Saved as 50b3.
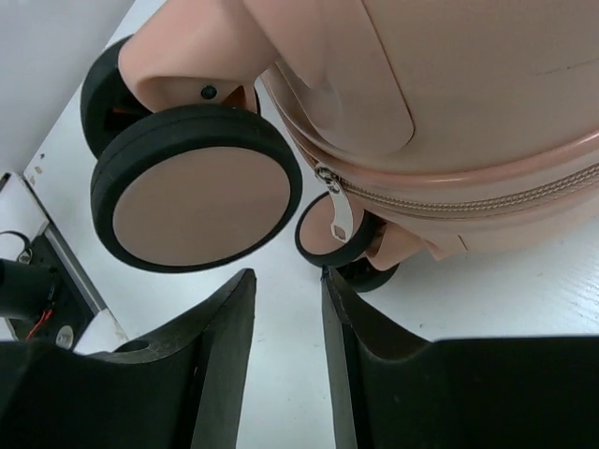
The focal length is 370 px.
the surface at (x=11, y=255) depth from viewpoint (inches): 20.4
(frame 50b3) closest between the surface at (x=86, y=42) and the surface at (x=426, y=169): surface at (x=426, y=169)
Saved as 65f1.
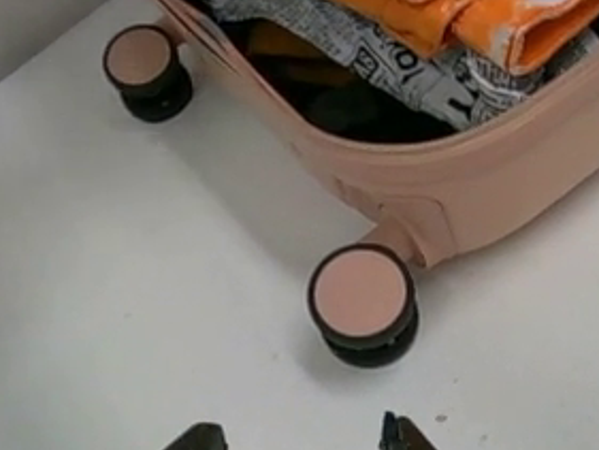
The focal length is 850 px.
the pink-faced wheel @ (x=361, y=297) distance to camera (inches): 16.3
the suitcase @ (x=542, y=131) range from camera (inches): 15.1
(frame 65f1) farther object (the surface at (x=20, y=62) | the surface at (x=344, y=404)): surface at (x=20, y=62)
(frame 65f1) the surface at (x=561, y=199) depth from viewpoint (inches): 18.6
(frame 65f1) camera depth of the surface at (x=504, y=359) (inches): 16.7
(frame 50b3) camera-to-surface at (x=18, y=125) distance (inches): 23.5
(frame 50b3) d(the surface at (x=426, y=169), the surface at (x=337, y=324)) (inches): 2.2
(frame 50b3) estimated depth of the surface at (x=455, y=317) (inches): 8.6
